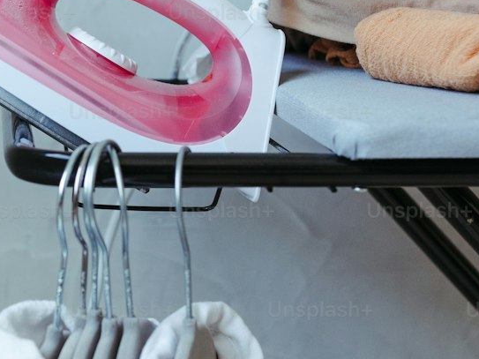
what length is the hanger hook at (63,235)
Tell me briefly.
At its longest, the hanger hook at (63,235) measures roughly 9.0 centimetres.

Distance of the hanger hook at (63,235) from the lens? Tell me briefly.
The camera is separated from the hanger hook at (63,235) by 65.2 centimetres.

